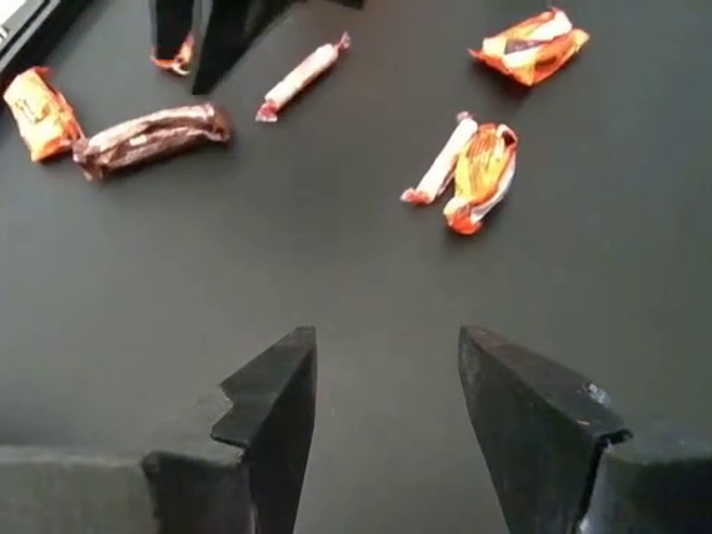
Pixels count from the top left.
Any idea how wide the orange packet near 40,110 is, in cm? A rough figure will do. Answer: approximately 4 cm
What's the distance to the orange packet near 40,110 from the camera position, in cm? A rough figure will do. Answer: approximately 32 cm
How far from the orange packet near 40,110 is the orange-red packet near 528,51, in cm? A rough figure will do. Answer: approximately 33 cm
